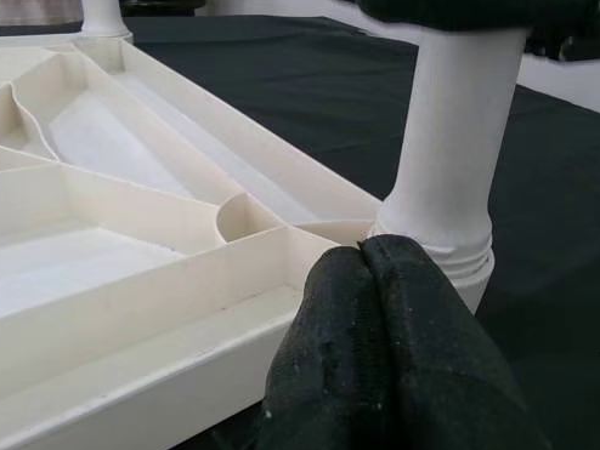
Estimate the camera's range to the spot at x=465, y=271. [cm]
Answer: 19 centimetres.
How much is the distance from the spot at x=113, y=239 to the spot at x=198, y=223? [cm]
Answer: approx 5 centimetres
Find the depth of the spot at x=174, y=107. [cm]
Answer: It's roughly 41 centimetres from the lens.
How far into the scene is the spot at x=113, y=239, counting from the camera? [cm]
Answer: Estimated at 25 centimetres.
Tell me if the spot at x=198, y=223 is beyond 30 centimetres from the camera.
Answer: No
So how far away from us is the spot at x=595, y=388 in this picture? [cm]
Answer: I'd say 19 centimetres.
